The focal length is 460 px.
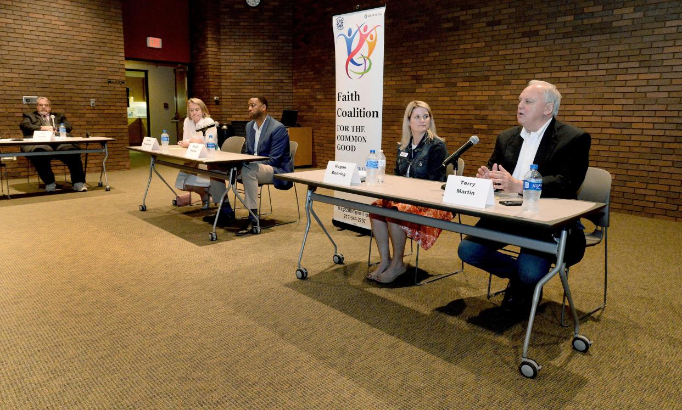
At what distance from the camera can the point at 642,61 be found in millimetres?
5141

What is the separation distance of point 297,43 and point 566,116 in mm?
5638

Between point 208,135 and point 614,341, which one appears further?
point 208,135

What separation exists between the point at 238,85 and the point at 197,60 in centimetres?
104

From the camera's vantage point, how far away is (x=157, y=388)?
6.31 ft

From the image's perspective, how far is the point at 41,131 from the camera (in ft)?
18.5

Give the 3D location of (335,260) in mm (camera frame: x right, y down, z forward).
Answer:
(-40, 432, 3559)

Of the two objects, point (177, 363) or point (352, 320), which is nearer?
point (177, 363)

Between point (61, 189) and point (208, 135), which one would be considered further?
point (61, 189)

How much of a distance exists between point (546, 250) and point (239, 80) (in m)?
8.40

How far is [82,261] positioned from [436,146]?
2759 mm

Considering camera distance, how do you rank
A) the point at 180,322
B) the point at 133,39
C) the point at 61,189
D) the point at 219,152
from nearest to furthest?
1. the point at 180,322
2. the point at 219,152
3. the point at 61,189
4. the point at 133,39

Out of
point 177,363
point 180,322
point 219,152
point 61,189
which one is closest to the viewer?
point 177,363

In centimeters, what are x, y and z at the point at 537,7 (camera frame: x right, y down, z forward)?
(251, -251, 588)

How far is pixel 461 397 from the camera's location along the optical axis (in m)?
1.88

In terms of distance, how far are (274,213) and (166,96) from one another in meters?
7.54

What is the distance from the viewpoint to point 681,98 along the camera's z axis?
4.95 meters

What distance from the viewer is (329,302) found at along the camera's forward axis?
2824mm

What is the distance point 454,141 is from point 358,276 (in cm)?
436

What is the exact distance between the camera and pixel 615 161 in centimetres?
553

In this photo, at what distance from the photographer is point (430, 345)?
2309mm

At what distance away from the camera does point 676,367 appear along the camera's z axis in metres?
2.14

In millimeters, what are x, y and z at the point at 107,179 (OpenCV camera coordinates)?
(-3591, -388, 7090)
